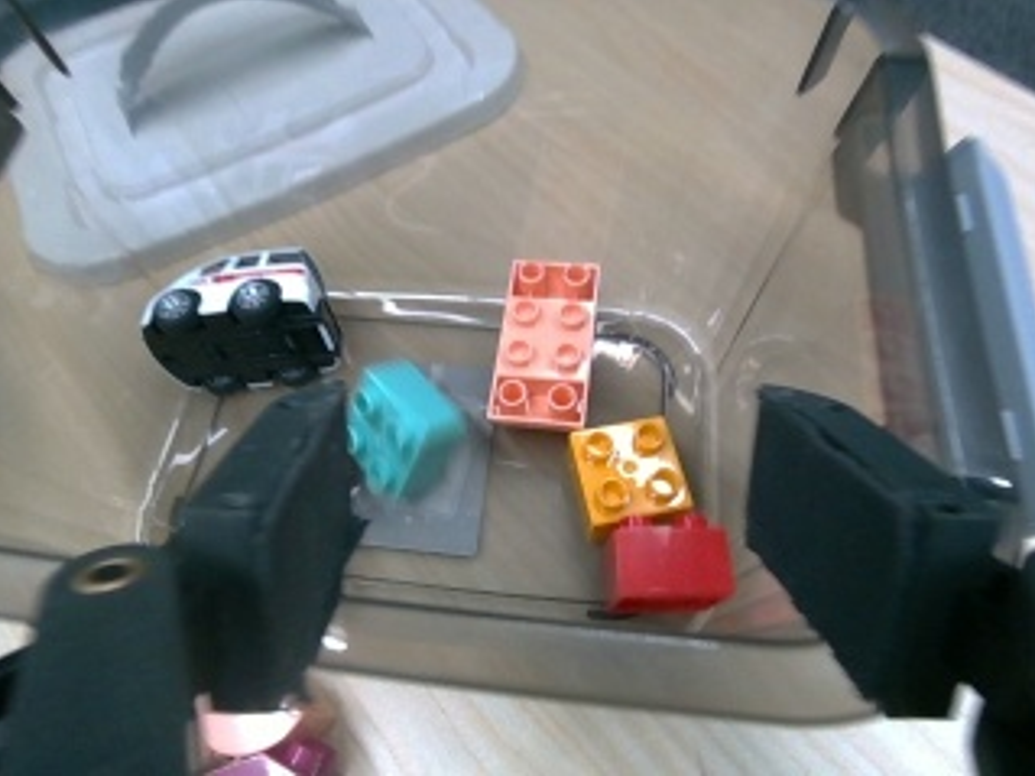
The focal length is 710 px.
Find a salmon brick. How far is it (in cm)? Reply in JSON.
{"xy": [546, 342], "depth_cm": 24.1}
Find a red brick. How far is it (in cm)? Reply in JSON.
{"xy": [673, 566], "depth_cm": 19.1}
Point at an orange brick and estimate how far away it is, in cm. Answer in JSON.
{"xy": [631, 472], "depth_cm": 21.8}
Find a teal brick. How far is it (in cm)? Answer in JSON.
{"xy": [403, 433], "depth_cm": 23.1}
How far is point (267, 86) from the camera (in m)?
0.34
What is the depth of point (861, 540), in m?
0.07
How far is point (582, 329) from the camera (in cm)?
24.2
